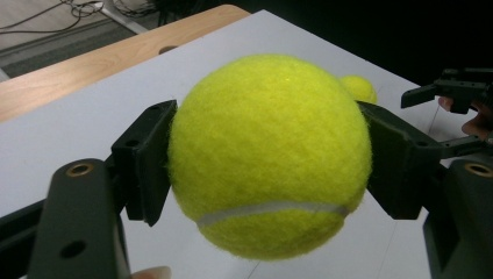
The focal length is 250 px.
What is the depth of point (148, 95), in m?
0.333
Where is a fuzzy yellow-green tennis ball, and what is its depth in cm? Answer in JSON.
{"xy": [269, 151], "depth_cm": 5.2}
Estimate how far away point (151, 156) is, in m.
0.074
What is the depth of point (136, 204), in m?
0.075
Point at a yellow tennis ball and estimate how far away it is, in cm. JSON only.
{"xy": [358, 85], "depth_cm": 31.4}
